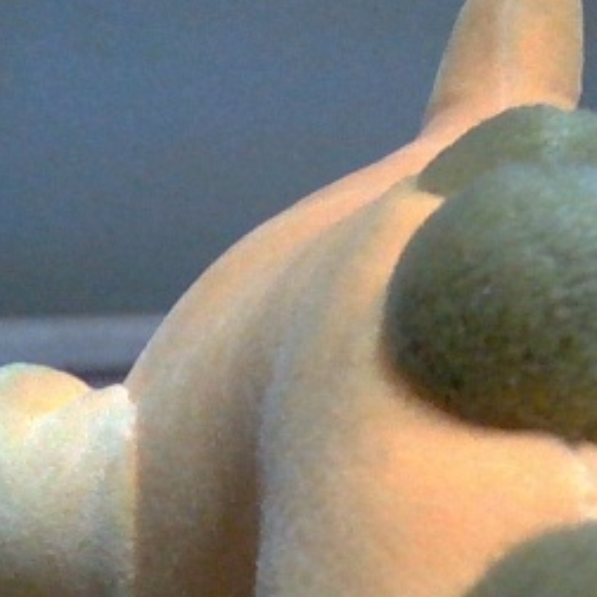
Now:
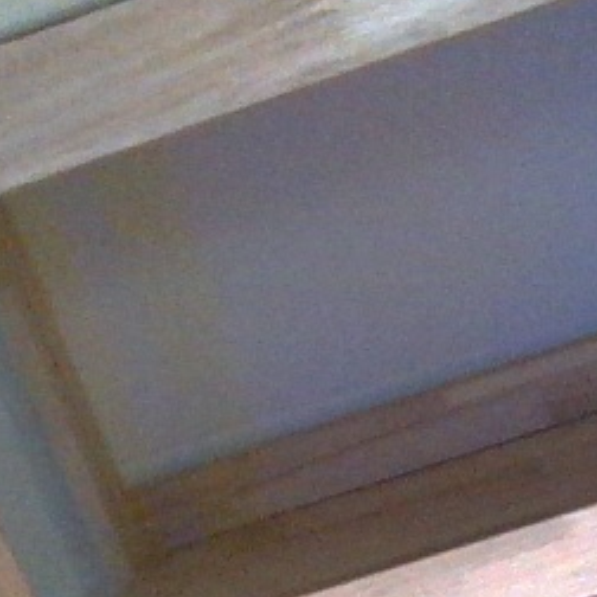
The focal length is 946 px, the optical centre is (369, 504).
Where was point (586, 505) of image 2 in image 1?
out of view
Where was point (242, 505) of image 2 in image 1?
out of view
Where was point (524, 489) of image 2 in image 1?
out of view
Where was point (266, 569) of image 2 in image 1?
out of view
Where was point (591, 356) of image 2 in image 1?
out of view
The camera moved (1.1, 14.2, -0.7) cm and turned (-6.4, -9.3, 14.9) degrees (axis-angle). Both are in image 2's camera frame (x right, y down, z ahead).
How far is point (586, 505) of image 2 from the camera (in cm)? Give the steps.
Same point in image 1: out of view, so can't triangulate
Depth: about 55.4 cm
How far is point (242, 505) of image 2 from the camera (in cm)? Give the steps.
Same point in image 1: out of view, so can't triangulate
Depth: about 72.3 cm
